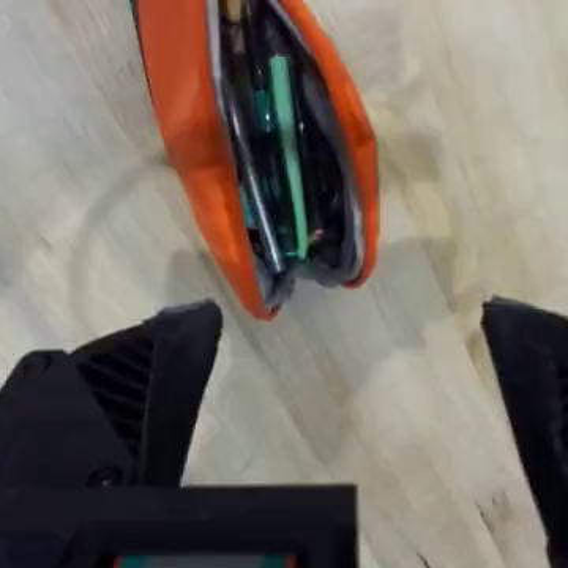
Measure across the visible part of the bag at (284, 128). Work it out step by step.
Actual span ≈ 10.4 cm
Endpoints: (175, 169), (360, 100)
Span in pixels = √((360 - 175)² + (169 - 100)²) = 197 px
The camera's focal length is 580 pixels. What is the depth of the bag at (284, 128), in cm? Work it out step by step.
Depth = focal length × actual span / span in pixels = 580 × 10.4 / 197 = 30.6 cm
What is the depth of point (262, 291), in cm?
33.0
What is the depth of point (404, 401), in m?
0.430
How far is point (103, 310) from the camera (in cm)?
36.7
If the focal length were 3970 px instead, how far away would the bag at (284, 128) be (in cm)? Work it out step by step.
Depth = focal length × actual span / span in pixels = 3970 × 10.4 / 197 = 209.6 cm
